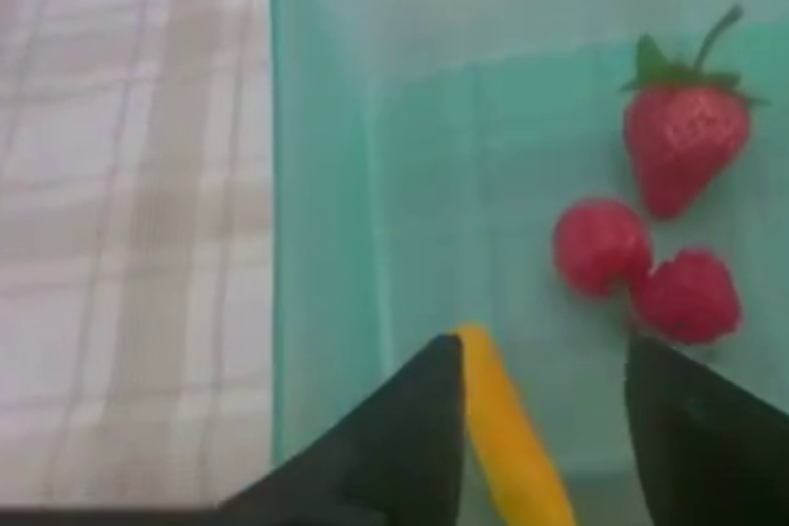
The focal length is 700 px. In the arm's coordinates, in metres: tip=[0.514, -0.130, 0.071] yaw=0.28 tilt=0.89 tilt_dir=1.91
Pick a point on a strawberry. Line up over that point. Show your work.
Strawberry: pixel (685, 120)
Spot straight below the gripper: (531, 467)
Gap right in the image ~ 0.042 m
Gap up in the image ~ 0.082 m
Image right, in the arm's axes = (cos(yaw), sin(yaw)) = (cos(0.28), sin(0.28)) = (0.961, 0.276)
Image up, in the arm's axes = (-sin(yaw), cos(yaw)) = (-0.276, 0.961)
Move = gap right * image right + gap up * image up = 0.042 * (0.961, 0.276) + 0.082 * (-0.276, 0.961) = (0.018, 0.090) m
Target = tip + move = (0.514, -0.130) + (0.018, 0.090) = (0.532, -0.040) m
Length of the move = sqrt(0.018**2 + 0.090**2) = 0.092 m
Lined up before the move (within 0.02 m)? 0.092 >= 0.02, so no
